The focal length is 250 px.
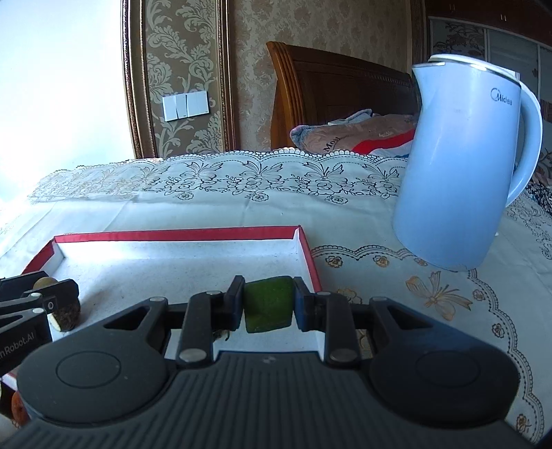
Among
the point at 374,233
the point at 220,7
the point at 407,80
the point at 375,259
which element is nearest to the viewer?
the point at 375,259

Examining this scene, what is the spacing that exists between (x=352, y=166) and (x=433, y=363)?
1.589 feet

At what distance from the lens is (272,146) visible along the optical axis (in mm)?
1202

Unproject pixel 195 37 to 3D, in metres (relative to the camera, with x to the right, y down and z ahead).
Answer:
(-0.259, -0.648, 0.730)

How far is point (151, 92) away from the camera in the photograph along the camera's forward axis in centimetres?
72.6

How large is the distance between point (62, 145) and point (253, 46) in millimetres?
863

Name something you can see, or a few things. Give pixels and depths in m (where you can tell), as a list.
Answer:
- lace tablecloth (241,203)
- pale blue kettle (459,179): 0.208 m
- orange fruit (19,409)

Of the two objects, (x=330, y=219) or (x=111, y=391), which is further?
(x=330, y=219)

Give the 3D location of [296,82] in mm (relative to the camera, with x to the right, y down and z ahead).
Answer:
(127, -609, 1031)

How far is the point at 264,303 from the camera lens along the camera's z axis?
122mm

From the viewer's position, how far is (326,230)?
309 mm

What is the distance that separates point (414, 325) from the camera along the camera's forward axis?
0.227 feet

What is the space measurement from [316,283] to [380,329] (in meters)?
0.12

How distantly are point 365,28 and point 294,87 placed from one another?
100.0 centimetres

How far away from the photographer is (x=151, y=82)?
70.8 cm

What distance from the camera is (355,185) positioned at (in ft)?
1.39

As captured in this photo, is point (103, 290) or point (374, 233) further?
point (374, 233)

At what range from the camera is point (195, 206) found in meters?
0.37
